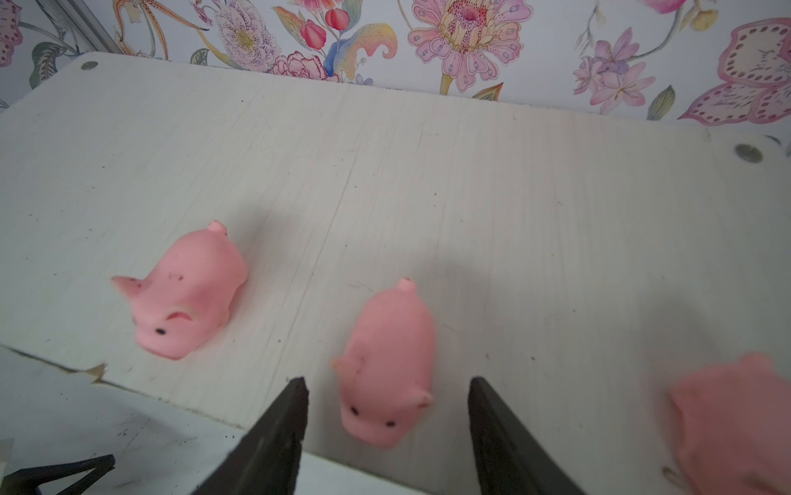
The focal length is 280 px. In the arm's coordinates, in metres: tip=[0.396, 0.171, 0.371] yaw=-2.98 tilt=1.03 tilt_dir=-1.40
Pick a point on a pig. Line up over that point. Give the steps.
Pig: at (179, 300)
Spot straight below the gripper: (382, 391)
Error right in the picture ~ -0.073 m
Error up in the picture ~ 0.028 m
Picture right, in the arm's axes = (cos(yaw), sin(yaw)) = (cos(-2.98), sin(-2.98)) = (-0.987, -0.161)
Picture up, in the arm's axes = (-sin(yaw), cos(yaw)) = (0.161, -0.987)
Move = error right * picture right + error up * picture up = -0.073 * (-0.987, -0.161) + 0.028 * (0.161, -0.987) = (0.077, -0.016) m
Target = tip + move = (0.396, 0.171) + (0.077, -0.016) = (0.473, 0.155) m
Length of the move = sqrt(0.077**2 + (-0.016)**2) = 0.079 m
Lined up already (within 0.02 m)? 0.079 >= 0.02, so no
